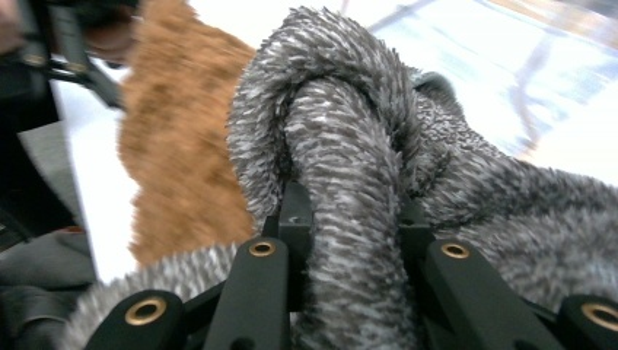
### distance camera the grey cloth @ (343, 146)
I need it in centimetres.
Roughly 8.2 cm

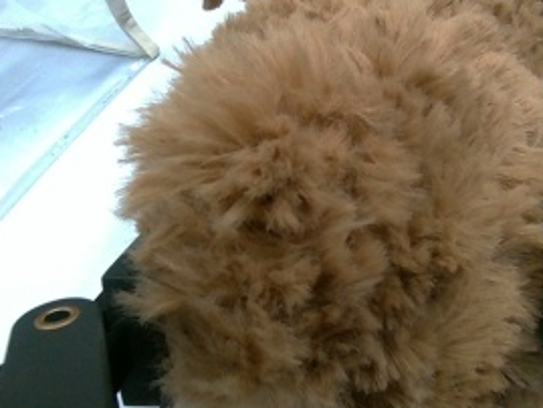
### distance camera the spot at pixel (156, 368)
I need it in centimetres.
Roughly 7.3 cm

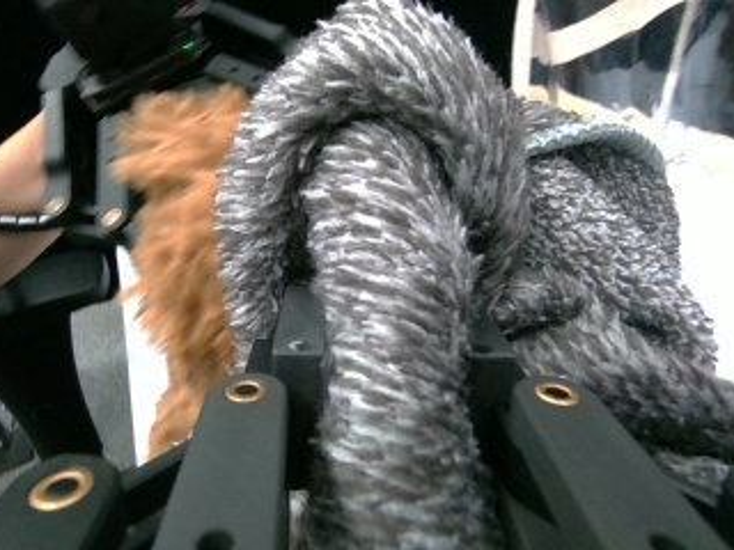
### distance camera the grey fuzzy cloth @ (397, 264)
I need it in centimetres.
Roughly 7.9 cm

